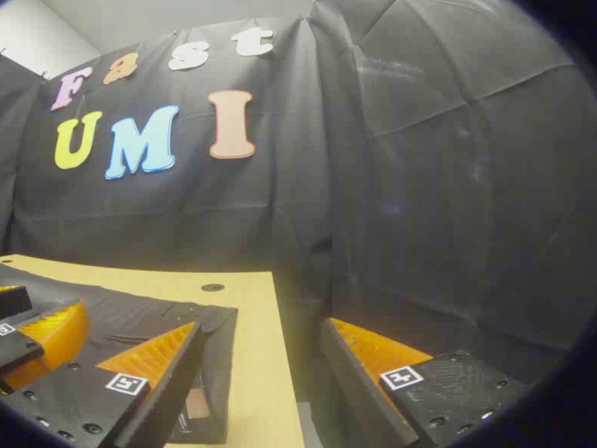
Measured in 3D, the distance from the table @ (252, 358) to the spot at pixel (376, 116) is 585 mm.
The z-distance from the camera to the table @ (252, 358) is 235 mm.
distance from the jeans @ (138, 312) to the spot at pixel (176, 189) is roughly 541 mm
